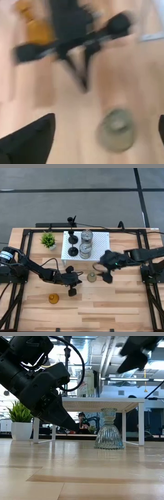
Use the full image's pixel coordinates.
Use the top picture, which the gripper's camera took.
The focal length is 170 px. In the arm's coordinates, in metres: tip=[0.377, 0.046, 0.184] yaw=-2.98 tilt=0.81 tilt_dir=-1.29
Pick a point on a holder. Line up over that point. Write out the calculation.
Holder: at (117, 130)
Going straight down, the gripper lands at: (113, 152)
Error right in the image ≈ 0.008 m
Error up in the image ≈ 0.038 m
Image right, in the arm's axes = (cos(yaw), sin(yaw)) = (cos(-2.98), sin(-2.98)) = (-0.987, -0.161)
Image up, in the arm's axes = (-sin(yaw), cos(yaw)) = (0.161, -0.987)
Move = error right × image right + error up × image up = 0.008 × (-0.987, -0.161) + 0.038 × (0.161, -0.987) = (-0.002, -0.039) m
Goal = tip + move = (0.377, 0.046) + (-0.002, -0.039) = (0.375, 0.007) m
Distance to move = √((-0.002)² + (-0.039)²) = 0.039 m
Already lined up (within 0.02 m)? 0.039 ≥ 0.02, so no
